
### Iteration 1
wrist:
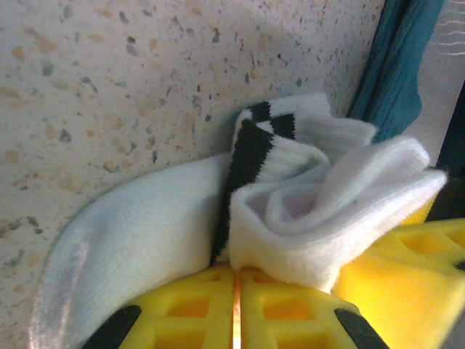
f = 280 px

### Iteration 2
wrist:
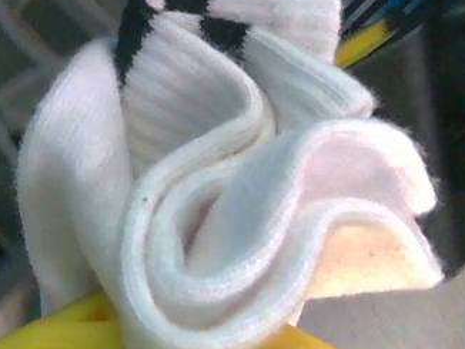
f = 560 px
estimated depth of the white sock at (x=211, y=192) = 2.7 inches
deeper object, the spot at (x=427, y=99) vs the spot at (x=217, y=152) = the spot at (x=427, y=99)
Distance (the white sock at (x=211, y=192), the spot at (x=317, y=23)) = 1.8 inches
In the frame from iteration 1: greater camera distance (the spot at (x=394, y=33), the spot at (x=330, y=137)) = the spot at (x=394, y=33)
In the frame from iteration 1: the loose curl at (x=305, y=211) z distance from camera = 2.8 inches
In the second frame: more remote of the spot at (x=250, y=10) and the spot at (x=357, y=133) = the spot at (x=250, y=10)
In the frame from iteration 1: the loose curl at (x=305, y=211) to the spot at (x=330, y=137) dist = 1.1 inches
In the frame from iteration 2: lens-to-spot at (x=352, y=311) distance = 18.9 inches
